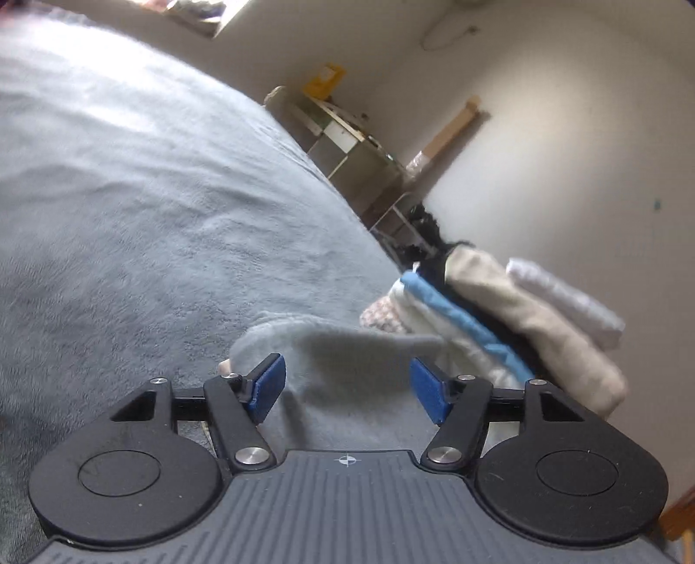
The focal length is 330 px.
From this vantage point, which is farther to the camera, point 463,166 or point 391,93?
point 391,93

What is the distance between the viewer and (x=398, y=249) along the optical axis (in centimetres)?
160.5

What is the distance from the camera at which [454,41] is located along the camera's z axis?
5.906 ft

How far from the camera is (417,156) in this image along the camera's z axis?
1.82 meters

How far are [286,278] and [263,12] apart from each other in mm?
1929

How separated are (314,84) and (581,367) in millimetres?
2134

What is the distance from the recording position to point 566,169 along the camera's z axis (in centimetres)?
137.7

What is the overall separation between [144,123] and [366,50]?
2062mm

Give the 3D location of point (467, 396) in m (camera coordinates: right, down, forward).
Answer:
(0.034, 0.032, 0.086)

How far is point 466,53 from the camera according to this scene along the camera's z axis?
1.75m

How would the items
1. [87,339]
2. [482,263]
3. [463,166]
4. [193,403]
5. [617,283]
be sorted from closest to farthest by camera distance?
[193,403] → [87,339] → [482,263] → [617,283] → [463,166]

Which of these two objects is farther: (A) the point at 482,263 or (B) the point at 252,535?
(A) the point at 482,263

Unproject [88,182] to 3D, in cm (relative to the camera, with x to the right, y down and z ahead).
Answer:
(-27.3, -10.9, 24.9)

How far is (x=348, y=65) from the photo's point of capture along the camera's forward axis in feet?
6.20

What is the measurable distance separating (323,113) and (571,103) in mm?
1503

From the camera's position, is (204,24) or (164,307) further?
(204,24)

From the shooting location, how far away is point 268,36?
1507mm

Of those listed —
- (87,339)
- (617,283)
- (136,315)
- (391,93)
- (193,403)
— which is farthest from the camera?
(391,93)

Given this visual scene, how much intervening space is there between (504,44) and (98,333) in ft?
8.30

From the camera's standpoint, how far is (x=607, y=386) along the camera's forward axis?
0.24 metres

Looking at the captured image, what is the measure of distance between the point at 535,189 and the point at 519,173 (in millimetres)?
128

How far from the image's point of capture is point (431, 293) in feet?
1.21

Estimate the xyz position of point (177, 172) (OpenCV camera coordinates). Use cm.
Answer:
(-23.9, -16.1, 39.3)
